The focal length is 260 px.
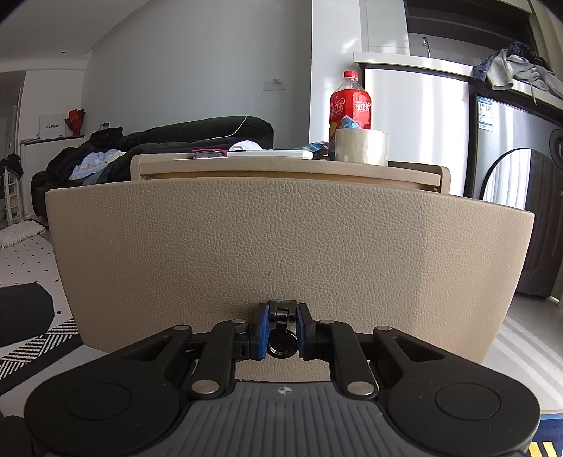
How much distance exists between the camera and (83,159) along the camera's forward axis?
1460 millimetres

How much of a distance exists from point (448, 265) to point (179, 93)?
2556mm

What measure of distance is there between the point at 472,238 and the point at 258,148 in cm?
49.3

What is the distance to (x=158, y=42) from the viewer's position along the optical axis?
1863 mm

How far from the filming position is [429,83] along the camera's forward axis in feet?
2.54

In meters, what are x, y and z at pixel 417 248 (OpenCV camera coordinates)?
(0.077, -0.001, 0.136)

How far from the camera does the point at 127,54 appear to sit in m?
2.08

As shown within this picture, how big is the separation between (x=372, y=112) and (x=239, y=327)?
109.5 centimetres

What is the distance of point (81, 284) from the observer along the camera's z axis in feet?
0.51

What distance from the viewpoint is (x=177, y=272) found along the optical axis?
14.7 cm

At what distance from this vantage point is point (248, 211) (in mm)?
134

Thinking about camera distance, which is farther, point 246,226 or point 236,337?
point 246,226

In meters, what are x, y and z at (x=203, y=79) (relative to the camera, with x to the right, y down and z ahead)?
(-0.674, -1.463, 1.824)

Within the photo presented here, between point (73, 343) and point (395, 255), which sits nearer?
point (395, 255)

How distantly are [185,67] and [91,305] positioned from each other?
99.03 inches

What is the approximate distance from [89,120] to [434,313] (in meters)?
4.44

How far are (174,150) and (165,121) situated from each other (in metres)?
1.63

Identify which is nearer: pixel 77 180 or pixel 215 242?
pixel 215 242

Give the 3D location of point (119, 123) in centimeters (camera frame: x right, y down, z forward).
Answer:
(-194.5, -152.8, 243.1)

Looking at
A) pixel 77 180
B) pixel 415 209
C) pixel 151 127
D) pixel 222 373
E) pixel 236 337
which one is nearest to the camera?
pixel 222 373

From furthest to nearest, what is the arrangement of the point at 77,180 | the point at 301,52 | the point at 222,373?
the point at 301,52 > the point at 77,180 > the point at 222,373

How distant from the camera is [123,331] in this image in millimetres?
164

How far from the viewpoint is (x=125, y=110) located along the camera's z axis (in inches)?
92.04
